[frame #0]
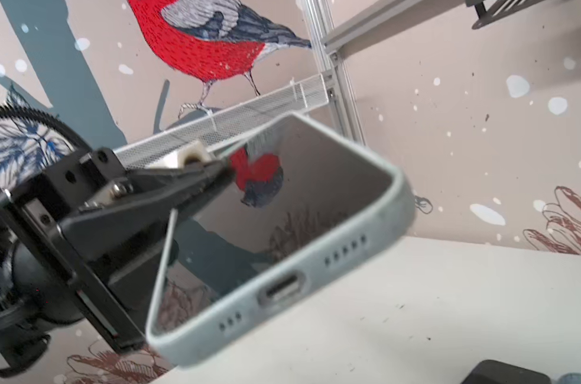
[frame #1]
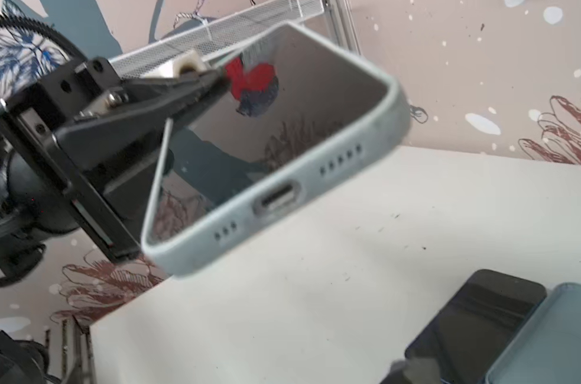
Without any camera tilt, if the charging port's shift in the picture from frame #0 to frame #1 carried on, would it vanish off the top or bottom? Top.
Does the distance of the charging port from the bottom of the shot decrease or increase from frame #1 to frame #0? Decrease.
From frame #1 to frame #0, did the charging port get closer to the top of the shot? No.
